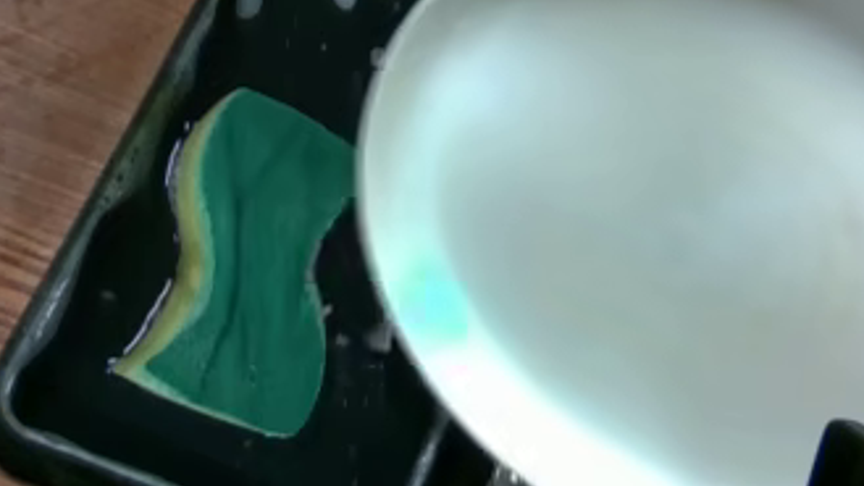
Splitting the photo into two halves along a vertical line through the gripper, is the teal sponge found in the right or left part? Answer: Left
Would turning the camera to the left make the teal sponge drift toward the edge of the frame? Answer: No
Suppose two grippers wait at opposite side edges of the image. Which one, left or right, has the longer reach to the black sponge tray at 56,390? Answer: Right
